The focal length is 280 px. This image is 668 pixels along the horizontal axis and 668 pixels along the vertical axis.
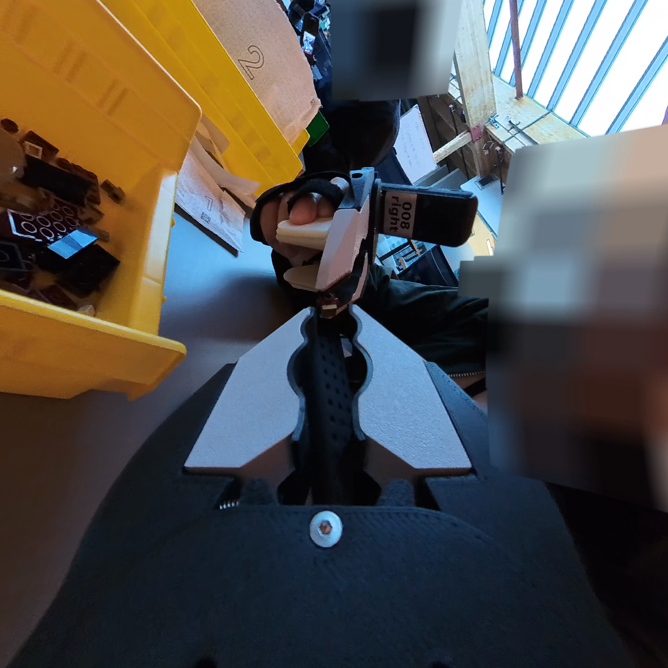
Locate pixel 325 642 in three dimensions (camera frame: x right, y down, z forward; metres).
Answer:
(-0.001, 0.043, 0.039)

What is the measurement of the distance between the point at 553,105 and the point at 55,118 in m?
7.290

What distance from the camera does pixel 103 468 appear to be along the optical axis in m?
0.157

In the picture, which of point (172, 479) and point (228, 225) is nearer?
point (172, 479)

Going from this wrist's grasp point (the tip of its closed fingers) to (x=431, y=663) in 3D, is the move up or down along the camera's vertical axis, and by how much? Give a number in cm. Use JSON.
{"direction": "down", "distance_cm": 5.8}

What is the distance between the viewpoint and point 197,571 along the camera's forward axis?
4.5 centimetres

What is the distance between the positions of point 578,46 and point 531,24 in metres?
0.998

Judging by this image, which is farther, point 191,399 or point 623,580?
point 623,580

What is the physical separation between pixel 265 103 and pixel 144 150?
341mm

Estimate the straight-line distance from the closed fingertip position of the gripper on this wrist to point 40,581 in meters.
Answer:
0.180

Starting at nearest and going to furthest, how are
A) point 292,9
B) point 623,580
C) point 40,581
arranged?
point 40,581, point 623,580, point 292,9

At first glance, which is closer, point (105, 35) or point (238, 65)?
point (105, 35)

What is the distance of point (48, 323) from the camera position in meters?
0.085

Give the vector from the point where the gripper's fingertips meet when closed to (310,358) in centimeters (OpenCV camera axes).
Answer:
(-3.0, 4.7, 21.9)

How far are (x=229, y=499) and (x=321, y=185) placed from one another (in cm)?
20.0

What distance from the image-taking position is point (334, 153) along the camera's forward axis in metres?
0.904

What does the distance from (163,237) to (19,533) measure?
6.81 inches

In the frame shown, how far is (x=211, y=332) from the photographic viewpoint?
267 mm

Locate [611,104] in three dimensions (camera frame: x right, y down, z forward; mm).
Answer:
(4124, -3405, 4166)

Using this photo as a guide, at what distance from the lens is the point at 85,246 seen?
173 millimetres

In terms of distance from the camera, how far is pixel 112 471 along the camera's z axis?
160mm

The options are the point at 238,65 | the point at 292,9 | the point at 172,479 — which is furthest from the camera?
the point at 292,9

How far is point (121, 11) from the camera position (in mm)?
304

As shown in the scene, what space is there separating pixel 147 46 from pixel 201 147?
0.126m

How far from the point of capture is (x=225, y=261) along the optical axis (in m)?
0.331

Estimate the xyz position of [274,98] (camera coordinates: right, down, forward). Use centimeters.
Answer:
(-10.0, -39.6, 47.2)

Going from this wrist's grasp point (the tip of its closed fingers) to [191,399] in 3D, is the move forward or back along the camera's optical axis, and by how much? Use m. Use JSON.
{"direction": "back", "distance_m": 0.071}
